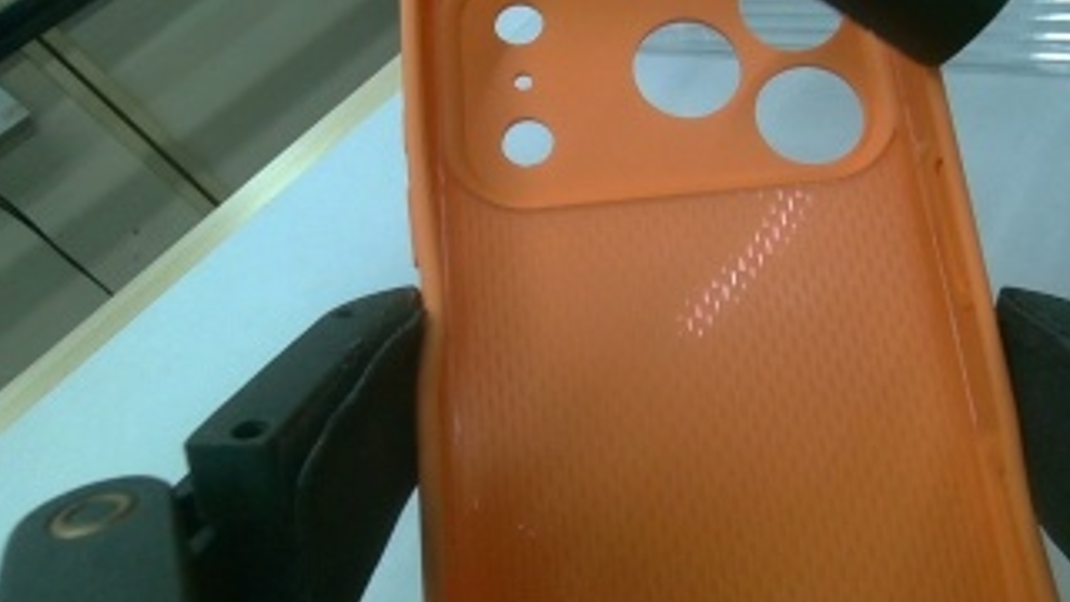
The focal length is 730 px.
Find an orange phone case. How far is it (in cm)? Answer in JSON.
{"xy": [727, 496], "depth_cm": 8.6}
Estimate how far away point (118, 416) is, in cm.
29.2
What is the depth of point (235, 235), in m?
0.359
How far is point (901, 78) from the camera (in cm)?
9.6
